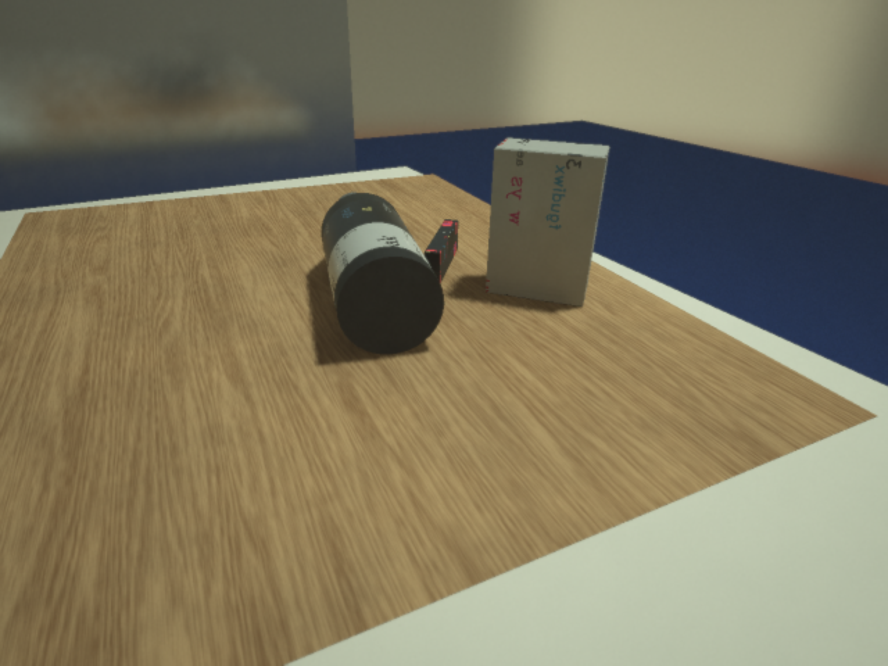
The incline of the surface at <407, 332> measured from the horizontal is 90°.
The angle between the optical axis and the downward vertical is 61°.
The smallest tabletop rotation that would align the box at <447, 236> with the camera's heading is 10°.
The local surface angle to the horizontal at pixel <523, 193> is 90°.
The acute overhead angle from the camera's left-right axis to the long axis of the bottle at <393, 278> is 75°.
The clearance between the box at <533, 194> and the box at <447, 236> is 1.3 inches.
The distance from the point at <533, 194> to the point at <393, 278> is 4.4 inches.
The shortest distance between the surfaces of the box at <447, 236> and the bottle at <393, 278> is 0.3 inches.
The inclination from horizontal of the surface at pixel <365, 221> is 9°.
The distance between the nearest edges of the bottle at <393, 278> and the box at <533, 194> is 1.8 inches.
